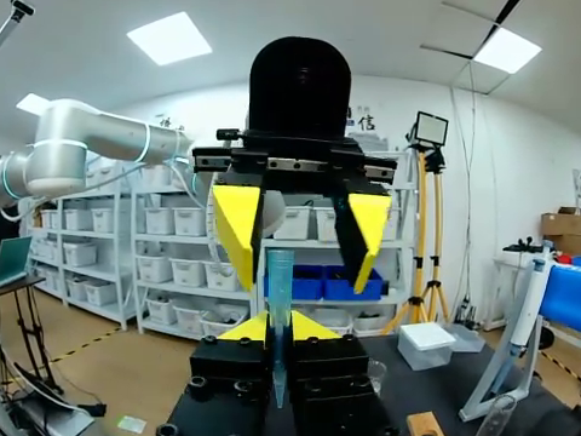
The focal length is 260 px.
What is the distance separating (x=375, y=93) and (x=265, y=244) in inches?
73.44

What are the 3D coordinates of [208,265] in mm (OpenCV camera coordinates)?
(-636, 372, 1900)

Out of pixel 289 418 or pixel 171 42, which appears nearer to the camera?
pixel 289 418

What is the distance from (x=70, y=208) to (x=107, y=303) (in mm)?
1345

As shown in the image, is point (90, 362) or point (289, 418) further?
point (90, 362)

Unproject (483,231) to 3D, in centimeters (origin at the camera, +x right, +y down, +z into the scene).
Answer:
(201.9, 13.7, 210.5)

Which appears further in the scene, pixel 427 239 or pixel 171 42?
pixel 427 239

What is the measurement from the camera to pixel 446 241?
215.4 centimetres

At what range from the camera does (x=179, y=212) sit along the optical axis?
6.538ft

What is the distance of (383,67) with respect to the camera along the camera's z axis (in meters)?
2.13

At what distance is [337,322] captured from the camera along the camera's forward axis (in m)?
1.90

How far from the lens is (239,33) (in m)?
1.72

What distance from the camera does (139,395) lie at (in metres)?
1.08

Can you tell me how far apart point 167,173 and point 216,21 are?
1.37 m

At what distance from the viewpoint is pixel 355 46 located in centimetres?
187.2

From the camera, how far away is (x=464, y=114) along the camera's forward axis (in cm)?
217.4

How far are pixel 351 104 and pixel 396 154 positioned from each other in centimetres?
90.8

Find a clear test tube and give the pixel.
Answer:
(279, 290)
